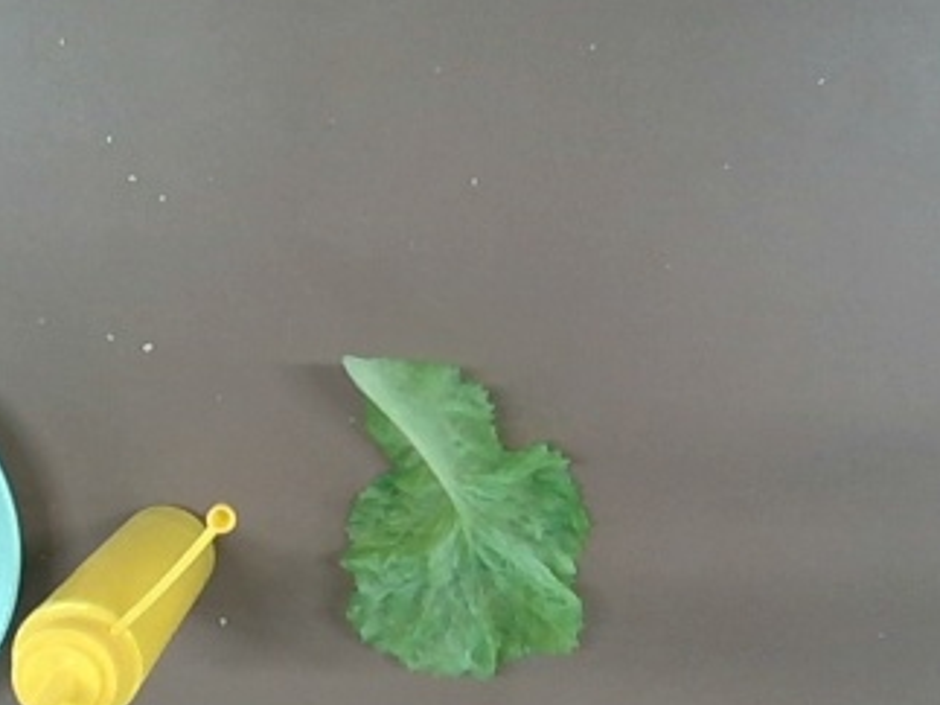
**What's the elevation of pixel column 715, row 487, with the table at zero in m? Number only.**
0.000

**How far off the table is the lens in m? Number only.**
0.520

